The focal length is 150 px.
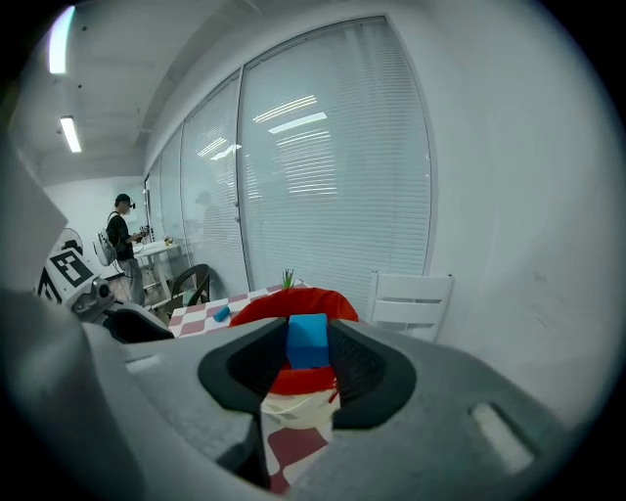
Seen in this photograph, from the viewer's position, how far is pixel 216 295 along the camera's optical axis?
4.584 ft

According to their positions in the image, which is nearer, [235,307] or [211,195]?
[235,307]

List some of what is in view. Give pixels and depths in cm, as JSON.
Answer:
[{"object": "blue block", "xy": [308, 340], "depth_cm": 10.0}]

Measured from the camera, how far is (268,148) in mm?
772

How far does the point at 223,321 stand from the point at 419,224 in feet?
2.78

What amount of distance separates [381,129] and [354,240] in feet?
1.72

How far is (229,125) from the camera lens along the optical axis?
0.86 m

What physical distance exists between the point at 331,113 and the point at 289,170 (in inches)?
14.66

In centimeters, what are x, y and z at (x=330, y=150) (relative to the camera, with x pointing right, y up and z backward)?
(10.5, 46.3, -63.0)

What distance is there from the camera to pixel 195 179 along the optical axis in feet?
3.83

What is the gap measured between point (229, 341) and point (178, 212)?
2.16 meters

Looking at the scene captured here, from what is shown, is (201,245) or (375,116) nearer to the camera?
(375,116)

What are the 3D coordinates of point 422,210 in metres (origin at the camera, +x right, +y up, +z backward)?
(0.475, 0.149, -0.516)

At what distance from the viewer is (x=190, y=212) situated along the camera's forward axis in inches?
51.52

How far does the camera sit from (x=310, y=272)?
83.1 cm

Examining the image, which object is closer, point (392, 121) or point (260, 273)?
point (392, 121)

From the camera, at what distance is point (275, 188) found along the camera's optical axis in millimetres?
812

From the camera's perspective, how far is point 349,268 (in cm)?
72.1
